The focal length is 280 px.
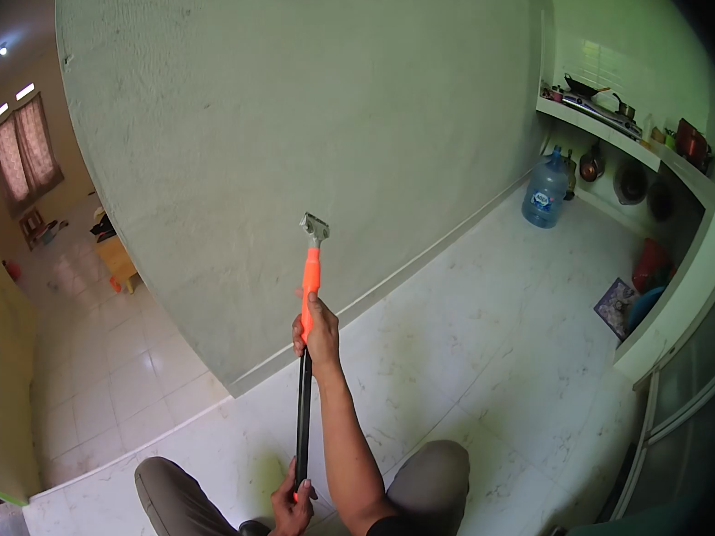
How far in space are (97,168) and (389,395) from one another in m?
0.95

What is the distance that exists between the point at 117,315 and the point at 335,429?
5.459ft

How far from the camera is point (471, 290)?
1.17 metres

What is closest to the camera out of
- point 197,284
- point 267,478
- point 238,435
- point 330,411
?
point 330,411

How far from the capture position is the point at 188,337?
55.2 cm

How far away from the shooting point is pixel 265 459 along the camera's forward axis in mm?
648

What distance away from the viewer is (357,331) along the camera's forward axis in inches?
41.22

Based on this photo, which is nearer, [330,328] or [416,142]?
[330,328]

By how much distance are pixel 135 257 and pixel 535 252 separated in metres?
1.71

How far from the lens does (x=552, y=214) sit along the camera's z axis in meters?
1.49

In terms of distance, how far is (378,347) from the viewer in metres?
0.99

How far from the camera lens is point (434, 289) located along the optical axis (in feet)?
3.87

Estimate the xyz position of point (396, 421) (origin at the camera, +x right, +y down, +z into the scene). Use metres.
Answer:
(0.131, 0.473, 0.774)

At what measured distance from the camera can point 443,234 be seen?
4.044ft

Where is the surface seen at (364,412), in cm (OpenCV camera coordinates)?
(3.0, 45.7, 81.1)

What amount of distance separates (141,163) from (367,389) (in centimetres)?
87.4

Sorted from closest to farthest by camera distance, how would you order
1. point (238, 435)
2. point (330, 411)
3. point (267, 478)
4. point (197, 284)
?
point (330, 411) → point (197, 284) → point (267, 478) → point (238, 435)

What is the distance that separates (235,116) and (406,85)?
0.47 metres

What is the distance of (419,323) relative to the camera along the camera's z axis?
1056 mm

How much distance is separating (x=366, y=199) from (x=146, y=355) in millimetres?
1238

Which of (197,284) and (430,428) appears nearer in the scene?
(197,284)

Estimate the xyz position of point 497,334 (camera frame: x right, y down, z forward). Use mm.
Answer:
(562, 259, 1002)
